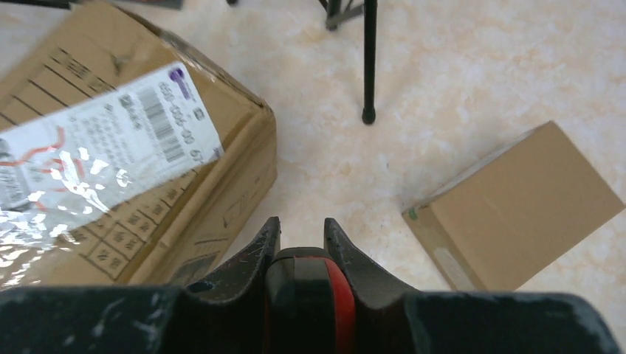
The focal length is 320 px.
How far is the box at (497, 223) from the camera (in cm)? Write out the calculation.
Actual span ≈ 19.8 cm
Opposite edges: (437, 266), (588, 161)
Apparent span = √((588 - 437)² + (266 - 161)²) = 184 px
Distance from the camera = focal length × actual span / apparent span = 320 × 19.8 / 184 = 34.4 cm
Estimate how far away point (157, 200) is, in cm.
18.4
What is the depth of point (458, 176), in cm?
39.7
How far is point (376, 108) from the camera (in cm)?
45.2
